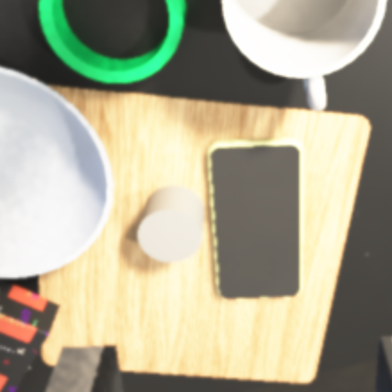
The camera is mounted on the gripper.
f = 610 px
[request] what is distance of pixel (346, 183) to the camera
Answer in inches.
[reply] 18.4 in or so.
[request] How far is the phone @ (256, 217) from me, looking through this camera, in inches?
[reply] Estimated at 18.9 in.
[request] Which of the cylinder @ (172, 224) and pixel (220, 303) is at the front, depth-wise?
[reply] It's the cylinder @ (172, 224).
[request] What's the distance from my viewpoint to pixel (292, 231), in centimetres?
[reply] Roughly 48.5 cm.
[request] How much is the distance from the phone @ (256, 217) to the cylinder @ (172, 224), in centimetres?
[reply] I'd say 6.9 cm.
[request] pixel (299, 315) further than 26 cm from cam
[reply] yes
